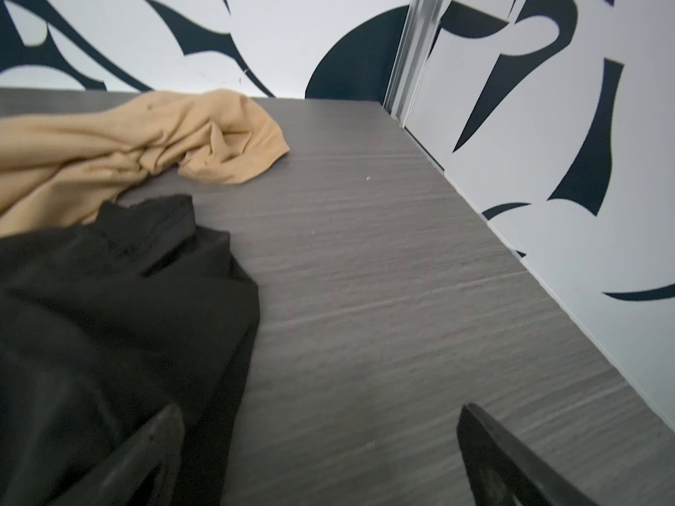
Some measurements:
Query: what is distance between the tan-beige cloth at 90,153 and the spot at 495,156
No need to be exact. Tell me briefly.
Result: Just about 39 cm.
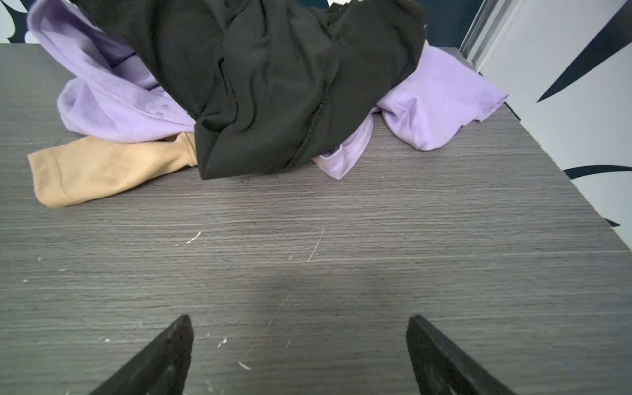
Query: what is distance between the tan-beige cloth at 98,171 and the side wall at 564,68
No need to be exact. Tell me briefly.
Result: Just about 51 cm.
